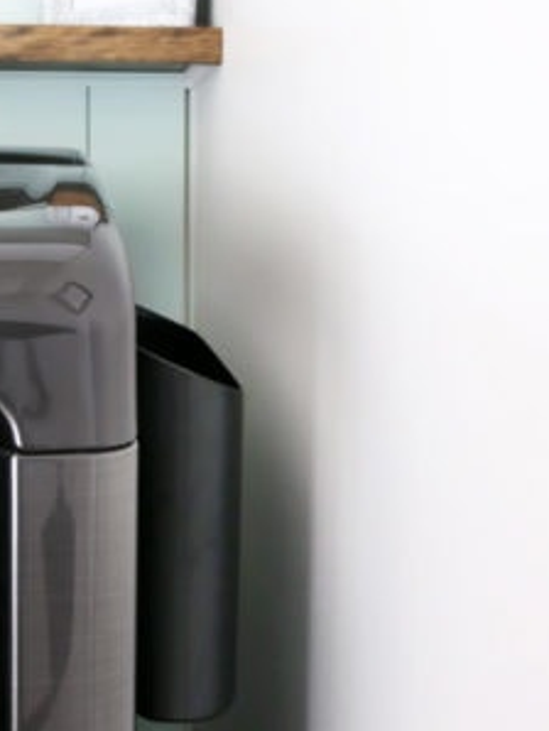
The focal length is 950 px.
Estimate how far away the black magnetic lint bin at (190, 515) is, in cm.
56.9
